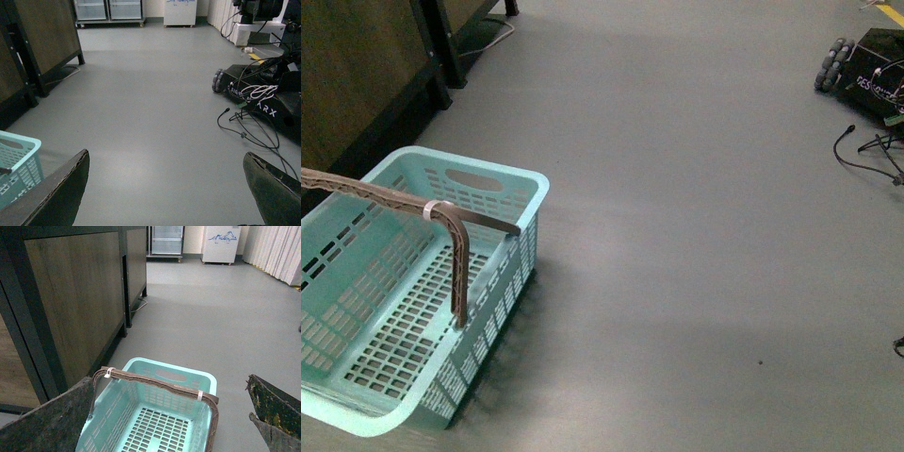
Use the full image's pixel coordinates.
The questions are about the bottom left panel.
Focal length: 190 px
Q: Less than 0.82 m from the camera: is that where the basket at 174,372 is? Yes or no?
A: yes
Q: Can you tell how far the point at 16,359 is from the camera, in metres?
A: 0.472 m
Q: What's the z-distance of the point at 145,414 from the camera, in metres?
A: 0.669 m
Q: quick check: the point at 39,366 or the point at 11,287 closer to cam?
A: the point at 11,287
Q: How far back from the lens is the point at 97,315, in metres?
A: 0.701 m
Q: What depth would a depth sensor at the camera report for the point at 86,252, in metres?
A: 0.579 m
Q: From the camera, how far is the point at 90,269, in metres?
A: 0.617 m
